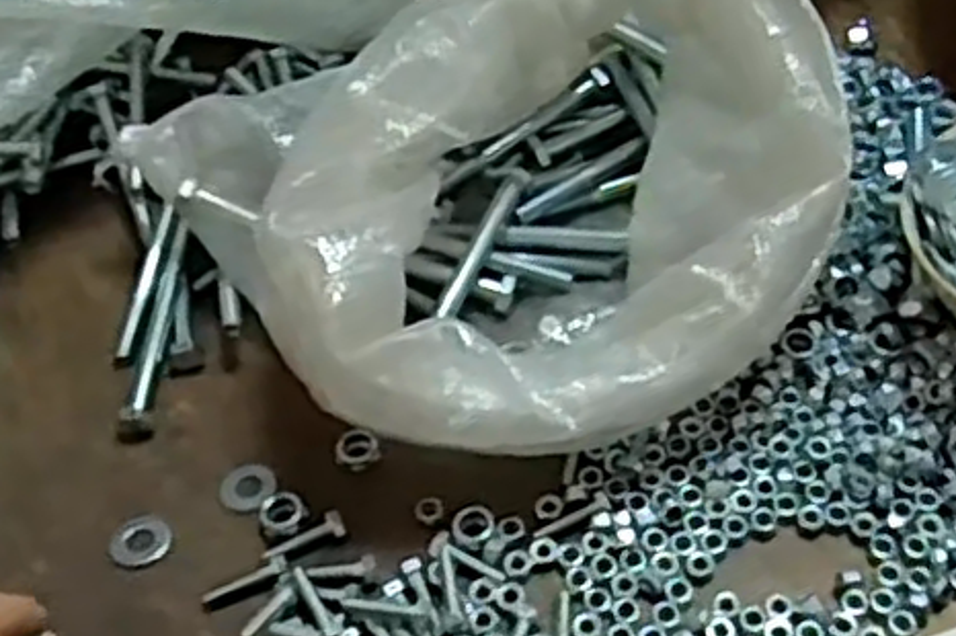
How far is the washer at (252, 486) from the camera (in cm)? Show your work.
Edges: (219, 489), (277, 489)
Physical size ≈ 2.2 cm
Size in the image = 277 − 219 = 58 px
Focal length ≈ 1210 px
Distance from the camera = focal length × physical size ÷ size in the image = 1210 × 2.2 ÷ 58 = 45.9 cm
